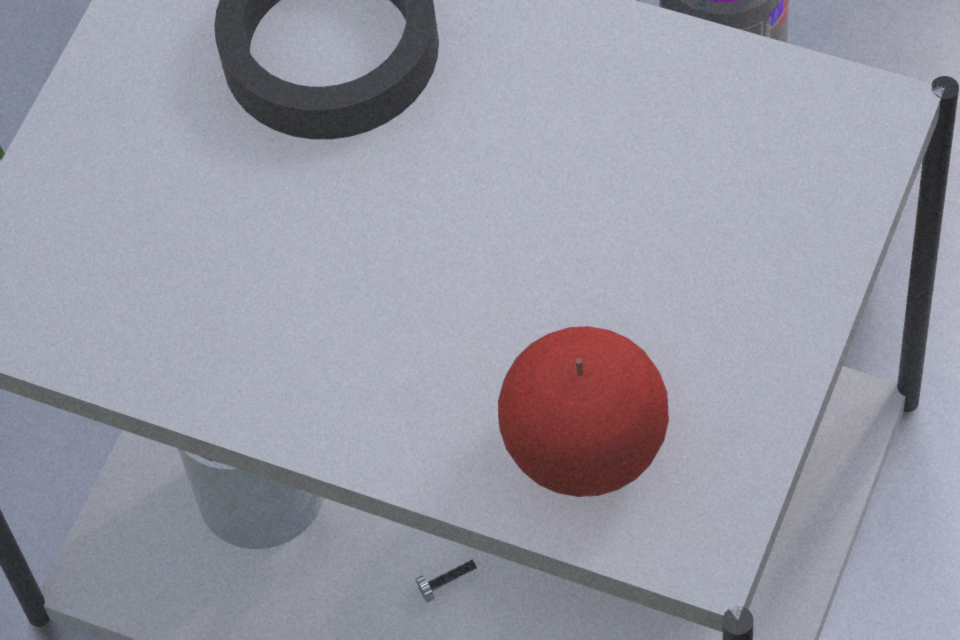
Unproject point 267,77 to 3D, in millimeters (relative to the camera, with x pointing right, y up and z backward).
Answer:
(-97, 110, -1291)

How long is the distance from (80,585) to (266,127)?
1.079ft

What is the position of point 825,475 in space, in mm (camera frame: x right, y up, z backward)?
(184, -83, -1512)

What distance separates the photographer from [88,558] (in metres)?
1.520

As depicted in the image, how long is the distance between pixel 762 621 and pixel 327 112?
1.251ft

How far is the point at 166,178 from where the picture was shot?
1.296 meters

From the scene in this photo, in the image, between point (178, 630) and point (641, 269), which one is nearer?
point (641, 269)

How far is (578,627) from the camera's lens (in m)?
1.479

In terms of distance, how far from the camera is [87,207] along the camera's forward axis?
50.85 inches

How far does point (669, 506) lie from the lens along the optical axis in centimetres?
119.5

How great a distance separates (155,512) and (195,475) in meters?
0.081

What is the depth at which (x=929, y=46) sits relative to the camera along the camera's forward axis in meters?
1.666

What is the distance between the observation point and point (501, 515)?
119.9 centimetres

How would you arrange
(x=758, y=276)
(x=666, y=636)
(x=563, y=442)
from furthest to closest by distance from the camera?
(x=666, y=636) > (x=758, y=276) > (x=563, y=442)

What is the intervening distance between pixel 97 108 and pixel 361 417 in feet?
0.689

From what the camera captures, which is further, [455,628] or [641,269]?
[455,628]

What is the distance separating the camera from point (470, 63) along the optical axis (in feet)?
4.318
